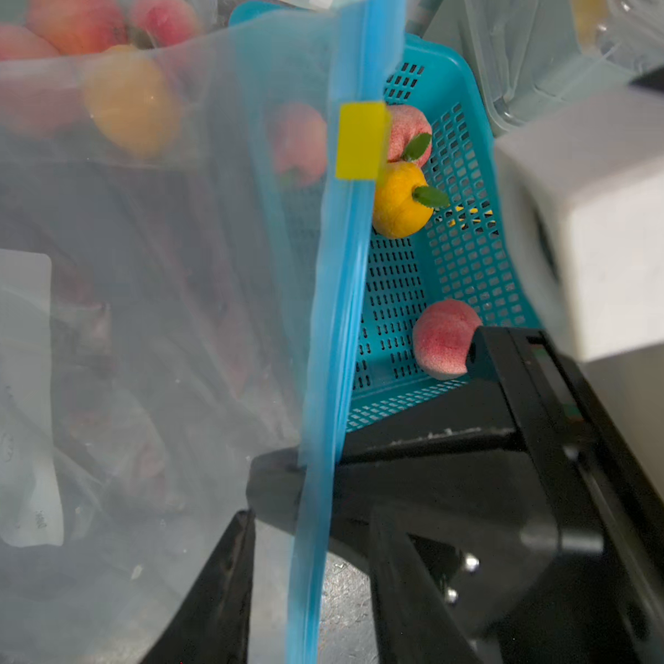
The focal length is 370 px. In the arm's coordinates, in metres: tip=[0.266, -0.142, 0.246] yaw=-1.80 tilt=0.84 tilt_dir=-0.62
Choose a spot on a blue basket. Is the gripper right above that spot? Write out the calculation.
Blue basket: at (452, 261)
Where the gripper would land: (291, 520)
Offset right in the image ≈ 0.258 m
Offset up in the image ≈ 0.203 m
Image right, in the arm's axes = (cos(yaw), sin(yaw)) = (cos(-1.80), sin(-1.80)) = (-0.227, -0.974)
Image up, in the arm's axes = (-sin(yaw), cos(yaw)) = (0.974, -0.227)
Move = offset right × image right + offset up × image up = 0.258 × (-0.227, -0.974) + 0.203 × (0.974, -0.227) = (0.139, -0.297) m
New position = tip + move = (0.266, -0.142) + (0.139, -0.297) = (0.405, -0.439) m
Distance to move = √(0.139² + (-0.297)²) = 0.328 m
Lined up (within 0.02 m)? 0.328 ≥ 0.02, so no
